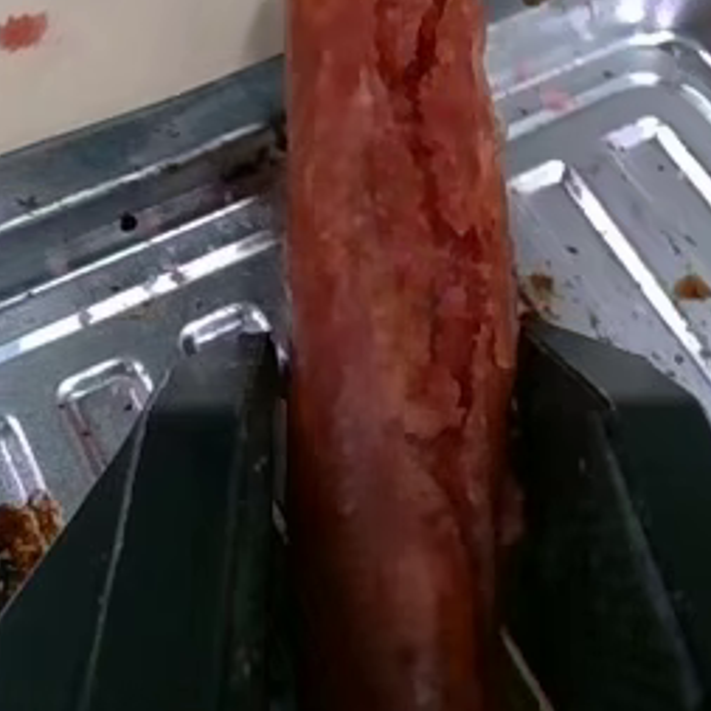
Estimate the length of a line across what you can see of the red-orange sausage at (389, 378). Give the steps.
Real size ≈ 1.7 cm
Endpoints: (289, 380), (511, 377)
Size in the image = √((511 − 289)² + (380 − 377)²) = 222 px
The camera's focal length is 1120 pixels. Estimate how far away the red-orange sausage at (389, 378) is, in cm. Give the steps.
Depth = focal length × real size ÷ size in the image = 1120 × 1.7 ÷ 222 = 8.6 cm
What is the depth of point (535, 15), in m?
0.13
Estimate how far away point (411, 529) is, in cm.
7.9
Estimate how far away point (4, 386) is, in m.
0.11
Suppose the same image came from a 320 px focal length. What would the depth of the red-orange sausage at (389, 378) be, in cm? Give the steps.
Depth = focal length × real size ÷ size in the image = 320 × 1.7 ÷ 222 = 2.5 cm
